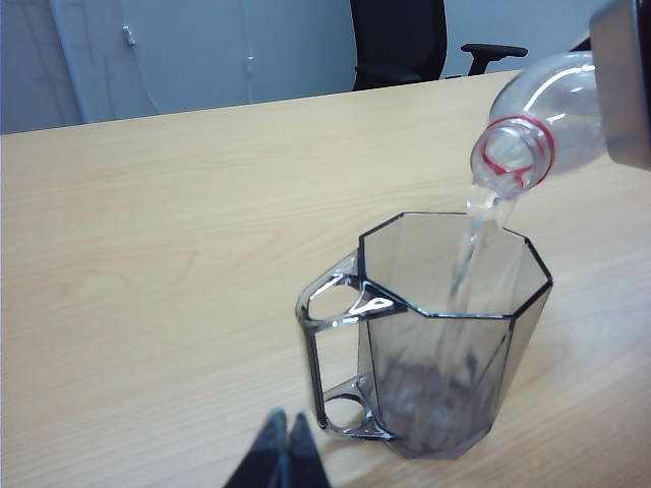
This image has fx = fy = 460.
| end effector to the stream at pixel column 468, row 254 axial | 5 inches |
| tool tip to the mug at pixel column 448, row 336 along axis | 3 inches |
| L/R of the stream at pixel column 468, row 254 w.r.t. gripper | Right |
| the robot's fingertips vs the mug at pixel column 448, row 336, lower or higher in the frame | Lower |
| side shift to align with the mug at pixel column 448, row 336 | Right 2 inches |
